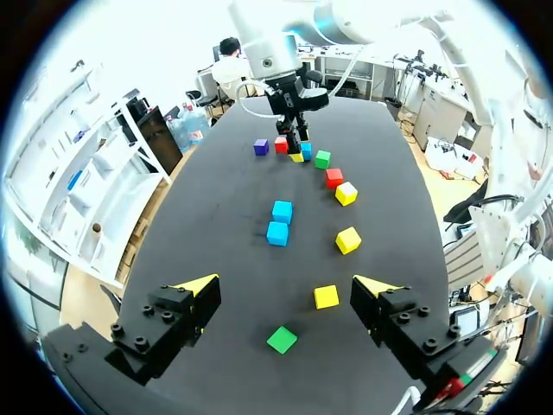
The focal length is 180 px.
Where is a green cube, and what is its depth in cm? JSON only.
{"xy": [282, 339], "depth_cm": 20.8}
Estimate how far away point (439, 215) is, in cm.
110.4
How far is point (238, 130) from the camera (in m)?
0.561
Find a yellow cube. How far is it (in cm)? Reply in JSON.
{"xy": [346, 194], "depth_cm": 33.1}
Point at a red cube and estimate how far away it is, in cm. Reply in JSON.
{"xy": [334, 179], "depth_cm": 35.8}
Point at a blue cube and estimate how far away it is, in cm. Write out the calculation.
Position in the image: (277, 233)
Opposite edges: (275, 245), (279, 222)
Span in pixels = sqrt((279 - 275)**2 + (245 - 222)**2) = 23 px
Real span ~ 4.0 cm
Distance = focal length * real span / span in pixels = 180 * 4.0 / 23 = 31.3 cm
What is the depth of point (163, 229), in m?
0.362
